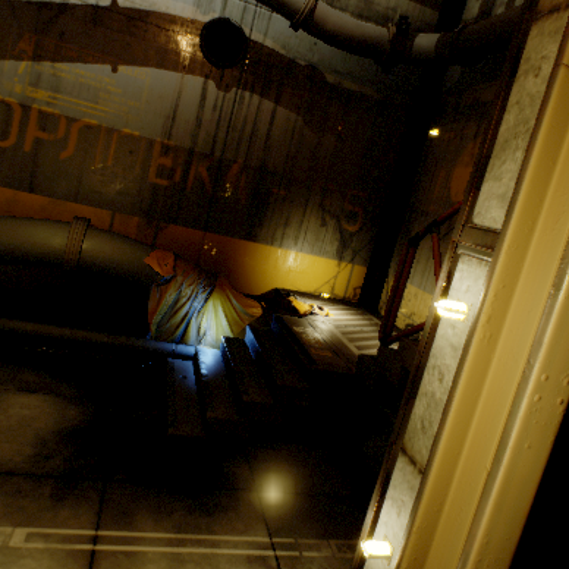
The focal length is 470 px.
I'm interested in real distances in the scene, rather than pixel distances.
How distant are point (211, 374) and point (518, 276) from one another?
451cm

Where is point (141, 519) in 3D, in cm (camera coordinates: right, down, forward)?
(-124, 202, 420)

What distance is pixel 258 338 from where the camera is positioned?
22.0 ft

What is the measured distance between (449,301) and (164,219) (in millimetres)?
6410

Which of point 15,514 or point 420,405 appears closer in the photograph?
point 420,405

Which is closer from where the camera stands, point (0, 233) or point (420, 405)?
point (420, 405)

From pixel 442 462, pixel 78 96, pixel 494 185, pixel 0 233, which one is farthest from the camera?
pixel 78 96

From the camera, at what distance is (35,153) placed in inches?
300

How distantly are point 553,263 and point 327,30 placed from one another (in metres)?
6.18

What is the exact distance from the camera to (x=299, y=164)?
8759 millimetres

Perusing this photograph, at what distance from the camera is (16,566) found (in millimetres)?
3469

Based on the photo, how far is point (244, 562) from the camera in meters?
4.06

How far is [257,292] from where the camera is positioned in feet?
30.2

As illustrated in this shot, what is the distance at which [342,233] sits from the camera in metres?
9.33

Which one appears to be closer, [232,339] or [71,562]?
[71,562]

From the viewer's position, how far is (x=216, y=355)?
22.8 feet

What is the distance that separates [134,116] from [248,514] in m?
6.40

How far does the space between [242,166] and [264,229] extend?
4.11 feet

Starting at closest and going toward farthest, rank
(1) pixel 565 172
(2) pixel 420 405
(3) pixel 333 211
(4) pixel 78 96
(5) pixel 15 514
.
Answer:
1. (1) pixel 565 172
2. (2) pixel 420 405
3. (5) pixel 15 514
4. (4) pixel 78 96
5. (3) pixel 333 211

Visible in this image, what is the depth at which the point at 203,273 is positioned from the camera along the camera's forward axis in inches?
310

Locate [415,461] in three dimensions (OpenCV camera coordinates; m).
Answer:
(0.89, 1.18, 3.28)

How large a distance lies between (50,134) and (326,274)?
5579 mm

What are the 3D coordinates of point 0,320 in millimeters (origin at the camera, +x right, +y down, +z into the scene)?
(-4016, 487, 6635)
